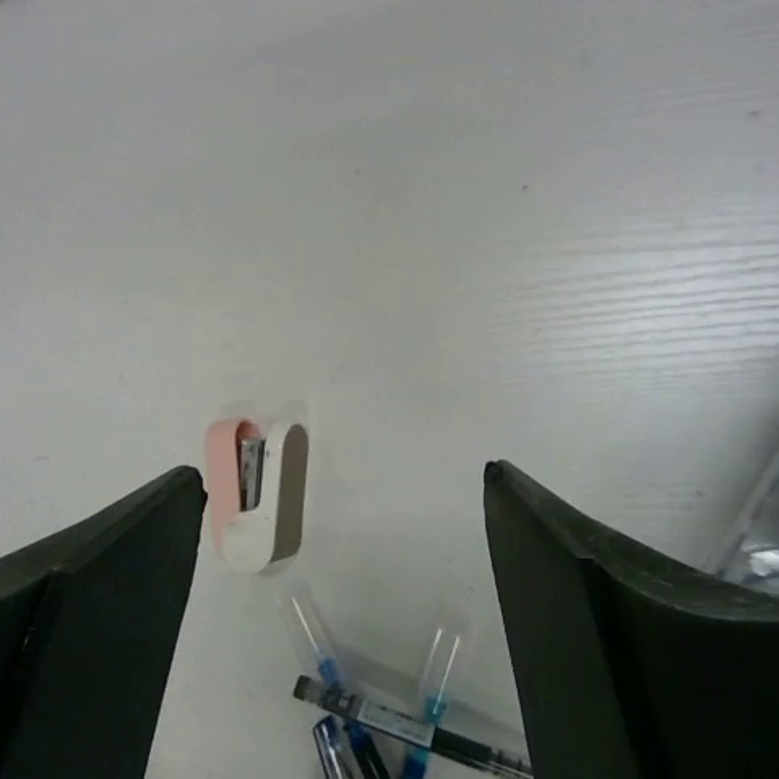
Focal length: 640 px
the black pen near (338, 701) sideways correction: 0.6 cm to the left.
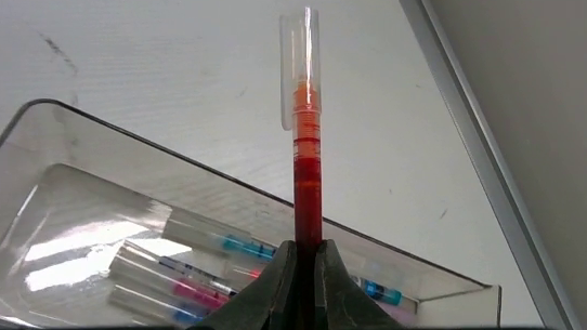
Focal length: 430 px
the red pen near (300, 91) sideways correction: 0.3 cm to the left.
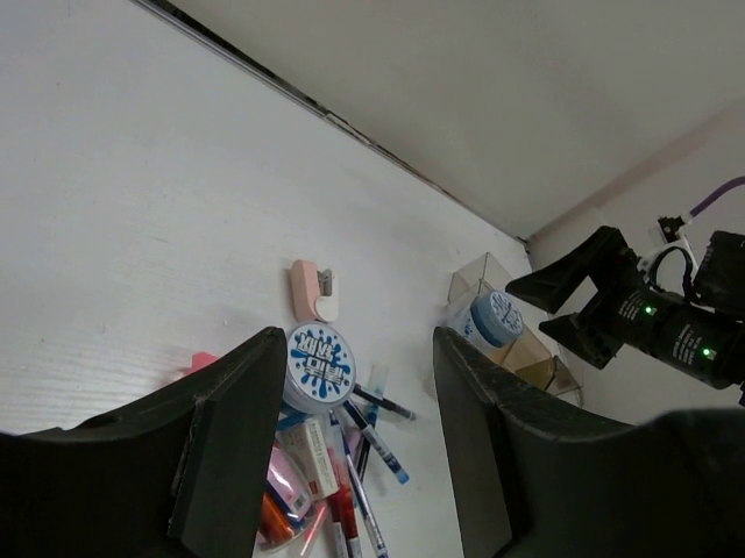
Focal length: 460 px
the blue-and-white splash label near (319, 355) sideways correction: 3.3 cm to the left.
